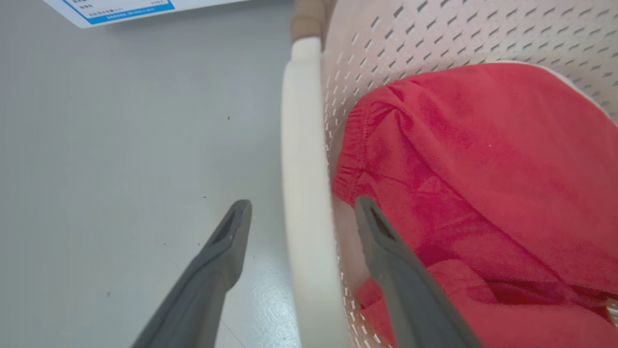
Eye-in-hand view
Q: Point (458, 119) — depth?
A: 187 mm
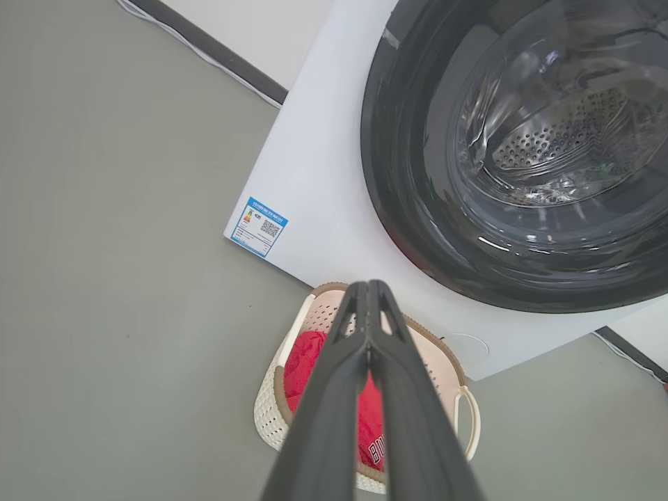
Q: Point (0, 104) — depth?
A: 556 mm
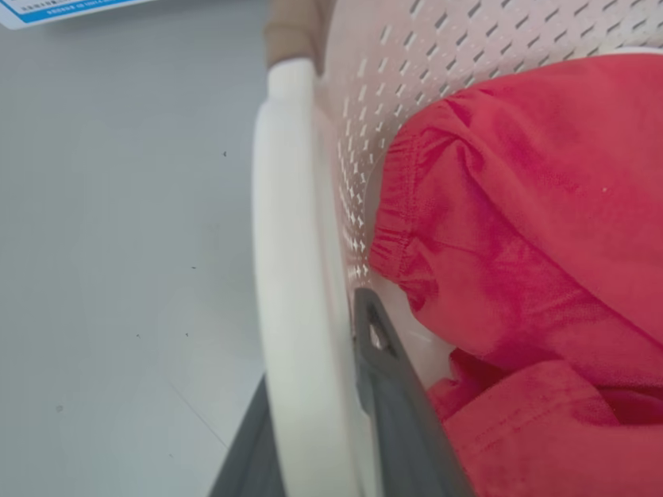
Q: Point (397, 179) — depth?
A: 204 mm
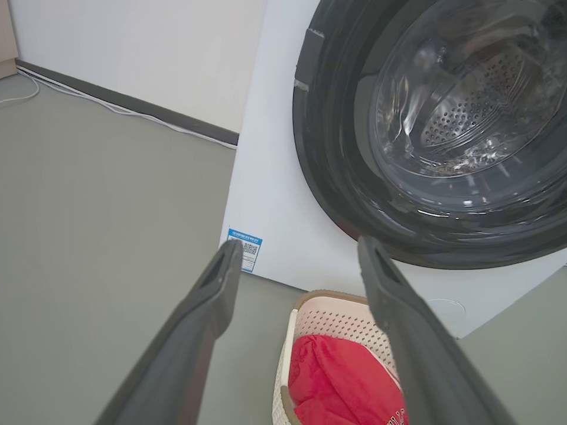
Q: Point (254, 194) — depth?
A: 487 mm
